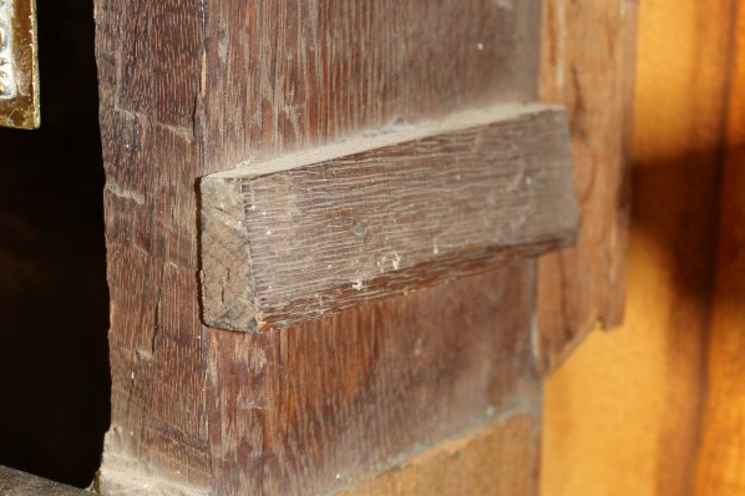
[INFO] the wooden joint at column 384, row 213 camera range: 17.8 inches
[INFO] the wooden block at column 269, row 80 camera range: 17.2 inches
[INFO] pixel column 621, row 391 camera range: 21.3 inches
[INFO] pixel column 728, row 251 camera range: 20.0 inches
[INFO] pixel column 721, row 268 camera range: 20.1 inches
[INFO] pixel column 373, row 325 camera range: 18.7 inches
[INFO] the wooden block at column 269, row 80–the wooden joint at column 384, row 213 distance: 1.6 inches
